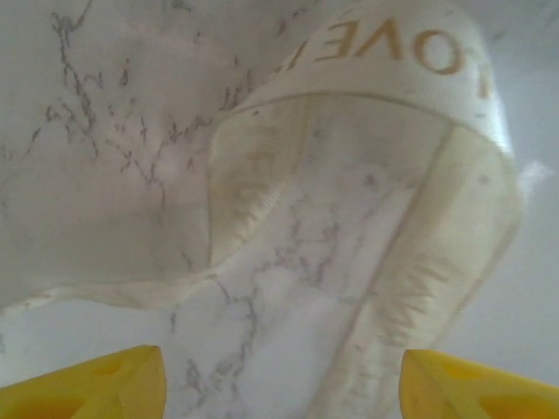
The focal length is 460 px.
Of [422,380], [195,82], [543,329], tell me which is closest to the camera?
[422,380]

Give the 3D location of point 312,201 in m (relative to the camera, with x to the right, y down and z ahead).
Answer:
(0.008, -0.002, 0.120)

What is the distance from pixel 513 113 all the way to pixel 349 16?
43 mm

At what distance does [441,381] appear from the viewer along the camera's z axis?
0.248 ft

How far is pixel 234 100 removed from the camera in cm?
10.9

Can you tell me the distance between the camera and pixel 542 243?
0.116m

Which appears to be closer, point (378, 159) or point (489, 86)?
point (489, 86)

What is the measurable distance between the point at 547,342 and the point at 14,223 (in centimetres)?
16.2

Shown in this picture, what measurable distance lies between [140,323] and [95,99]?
7.6 cm

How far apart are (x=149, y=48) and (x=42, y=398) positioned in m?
0.075

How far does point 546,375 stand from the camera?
138mm

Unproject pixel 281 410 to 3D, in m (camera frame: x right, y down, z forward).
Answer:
(0.001, 0.072, 0.165)

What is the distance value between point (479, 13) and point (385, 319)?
8.6cm

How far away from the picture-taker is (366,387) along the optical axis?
0.152 meters

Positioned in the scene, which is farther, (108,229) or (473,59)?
(108,229)

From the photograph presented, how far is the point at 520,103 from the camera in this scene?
0.326 feet

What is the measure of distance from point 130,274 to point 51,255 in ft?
0.085

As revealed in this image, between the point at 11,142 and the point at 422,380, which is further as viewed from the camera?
the point at 11,142

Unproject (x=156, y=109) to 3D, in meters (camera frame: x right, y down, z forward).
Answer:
(-0.031, -0.025, 0.113)

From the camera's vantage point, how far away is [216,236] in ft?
0.426

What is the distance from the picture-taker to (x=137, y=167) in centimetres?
12.2

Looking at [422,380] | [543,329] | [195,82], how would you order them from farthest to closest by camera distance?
[543,329]
[195,82]
[422,380]

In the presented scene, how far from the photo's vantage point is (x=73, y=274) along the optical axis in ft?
0.479
